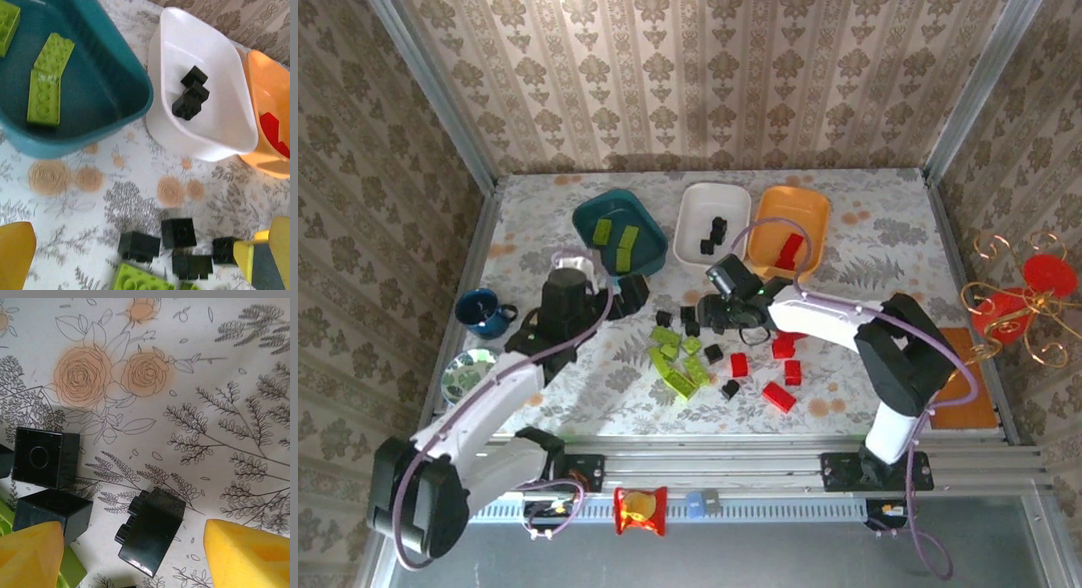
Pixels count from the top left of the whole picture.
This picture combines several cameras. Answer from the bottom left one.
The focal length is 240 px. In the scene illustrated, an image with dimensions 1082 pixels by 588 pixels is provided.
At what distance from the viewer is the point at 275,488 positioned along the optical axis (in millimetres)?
124

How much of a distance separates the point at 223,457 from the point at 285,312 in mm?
80

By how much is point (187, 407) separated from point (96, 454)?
0.062 metres

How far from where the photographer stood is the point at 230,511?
0.129 meters

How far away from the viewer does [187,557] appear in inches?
5.28

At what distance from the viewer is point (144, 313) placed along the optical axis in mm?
138

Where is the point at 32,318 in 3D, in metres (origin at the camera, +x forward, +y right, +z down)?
(0.155, -0.077, -0.085)

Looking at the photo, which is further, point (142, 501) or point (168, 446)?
point (168, 446)

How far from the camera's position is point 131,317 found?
0.459ft

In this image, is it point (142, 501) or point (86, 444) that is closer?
point (142, 501)

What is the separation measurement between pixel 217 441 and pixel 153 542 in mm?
63

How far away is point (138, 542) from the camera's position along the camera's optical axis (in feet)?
0.353

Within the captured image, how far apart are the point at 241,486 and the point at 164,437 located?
49 mm

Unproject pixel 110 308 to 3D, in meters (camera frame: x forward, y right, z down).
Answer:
(0.143, -0.021, -0.083)

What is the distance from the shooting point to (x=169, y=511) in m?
0.108

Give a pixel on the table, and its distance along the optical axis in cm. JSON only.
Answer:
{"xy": [238, 419], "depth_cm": 12.8}

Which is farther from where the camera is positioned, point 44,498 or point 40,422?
point 40,422

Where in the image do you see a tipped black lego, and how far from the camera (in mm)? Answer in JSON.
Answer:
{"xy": [150, 530], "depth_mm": 106}

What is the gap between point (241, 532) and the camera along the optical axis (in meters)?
0.079
